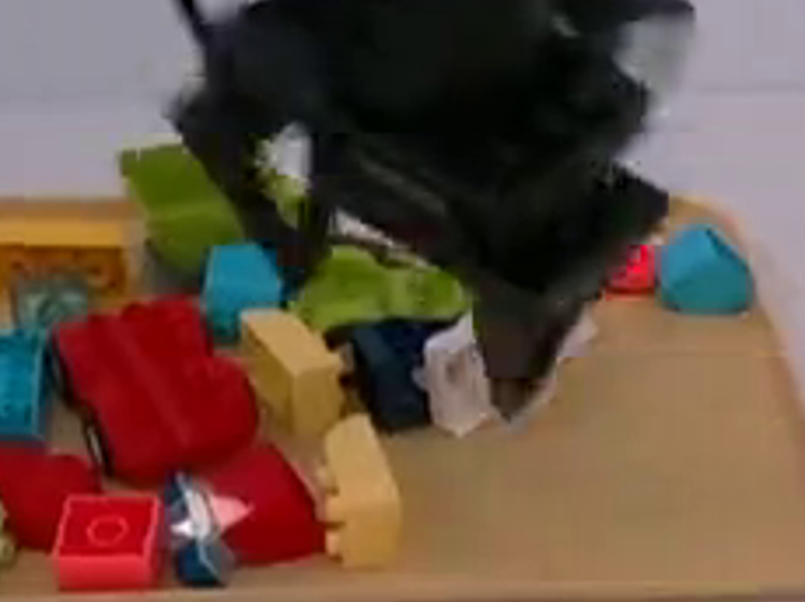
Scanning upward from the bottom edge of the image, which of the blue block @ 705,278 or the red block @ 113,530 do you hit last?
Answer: The blue block.
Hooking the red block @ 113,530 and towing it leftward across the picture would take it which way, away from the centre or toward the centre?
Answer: Away from the centre.
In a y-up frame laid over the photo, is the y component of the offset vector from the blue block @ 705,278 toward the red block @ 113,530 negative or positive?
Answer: Negative.
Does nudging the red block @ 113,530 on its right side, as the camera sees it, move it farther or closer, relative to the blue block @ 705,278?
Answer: Farther.
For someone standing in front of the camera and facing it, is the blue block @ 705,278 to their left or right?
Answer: Left.
